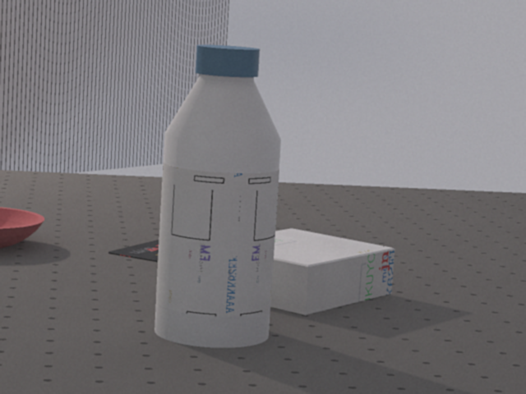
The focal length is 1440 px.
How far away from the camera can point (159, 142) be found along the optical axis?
6.052 m

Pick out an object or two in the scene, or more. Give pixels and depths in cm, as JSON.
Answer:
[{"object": "bottle", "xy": [219, 208], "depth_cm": 66.2}]

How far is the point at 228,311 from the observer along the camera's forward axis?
0.671m

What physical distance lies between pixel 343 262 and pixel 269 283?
0.297 ft

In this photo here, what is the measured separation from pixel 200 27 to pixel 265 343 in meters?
5.541

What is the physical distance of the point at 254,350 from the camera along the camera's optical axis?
671mm

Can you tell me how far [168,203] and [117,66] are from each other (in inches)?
203.13

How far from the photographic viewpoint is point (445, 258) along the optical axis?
930 mm

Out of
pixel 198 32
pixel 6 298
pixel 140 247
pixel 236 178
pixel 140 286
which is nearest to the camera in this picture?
pixel 236 178

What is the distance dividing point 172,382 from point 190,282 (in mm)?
70

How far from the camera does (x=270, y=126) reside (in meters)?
0.675

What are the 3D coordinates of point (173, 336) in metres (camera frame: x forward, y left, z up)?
(0.678, 0.042, -0.066)

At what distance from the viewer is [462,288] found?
84.1 cm

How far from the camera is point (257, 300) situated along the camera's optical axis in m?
0.679

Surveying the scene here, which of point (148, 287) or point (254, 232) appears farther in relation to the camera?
point (148, 287)

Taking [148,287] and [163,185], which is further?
[148,287]

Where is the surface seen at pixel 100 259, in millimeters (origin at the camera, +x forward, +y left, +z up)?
(859, 97, -38)

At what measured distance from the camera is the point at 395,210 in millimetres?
1119
